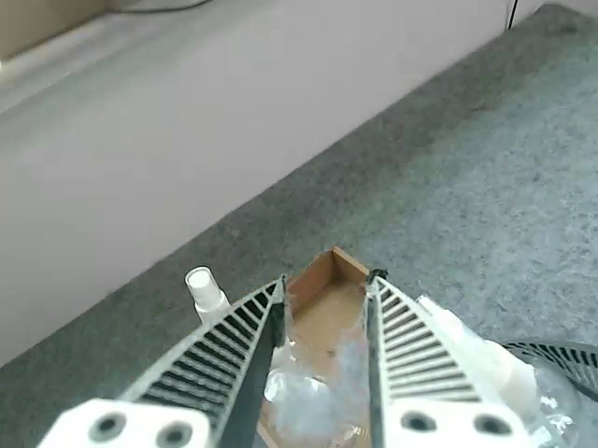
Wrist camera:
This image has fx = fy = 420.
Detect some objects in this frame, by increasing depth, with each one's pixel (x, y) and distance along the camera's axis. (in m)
- white bottle: [211, 303]; 0.292 m
- brown cardboard box: [327, 298]; 0.413 m

